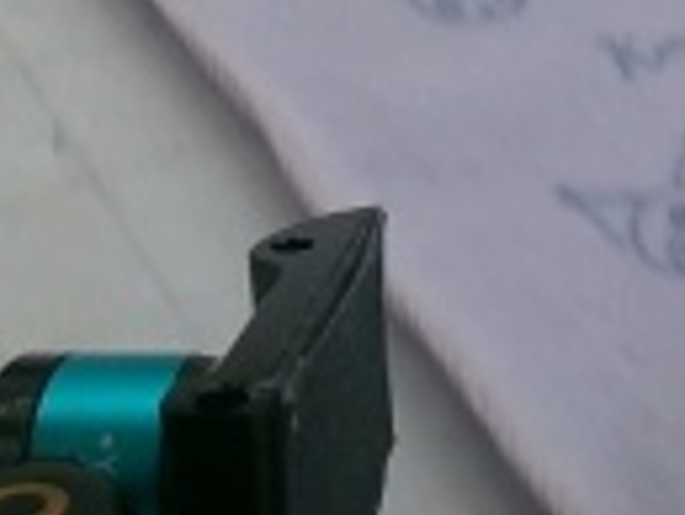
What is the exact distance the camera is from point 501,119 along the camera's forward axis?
0.584ft

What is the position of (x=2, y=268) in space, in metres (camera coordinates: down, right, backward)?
(0.001, -0.040, -0.149)

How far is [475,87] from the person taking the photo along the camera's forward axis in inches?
7.17

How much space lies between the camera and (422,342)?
14.9 cm

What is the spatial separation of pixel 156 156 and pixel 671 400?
7.7 cm

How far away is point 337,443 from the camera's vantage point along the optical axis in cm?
8.1

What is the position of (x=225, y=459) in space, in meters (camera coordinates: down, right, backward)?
(0.012, -0.007, -0.072)

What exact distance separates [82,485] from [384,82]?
4.61 inches

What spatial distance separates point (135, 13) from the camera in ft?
0.60

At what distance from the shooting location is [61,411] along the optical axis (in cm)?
8.1

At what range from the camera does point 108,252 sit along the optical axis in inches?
5.98

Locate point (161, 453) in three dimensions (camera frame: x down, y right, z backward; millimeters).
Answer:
(13, -11, -77)

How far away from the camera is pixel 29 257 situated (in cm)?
15.0

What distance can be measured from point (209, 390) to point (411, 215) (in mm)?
93

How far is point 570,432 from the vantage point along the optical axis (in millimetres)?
142
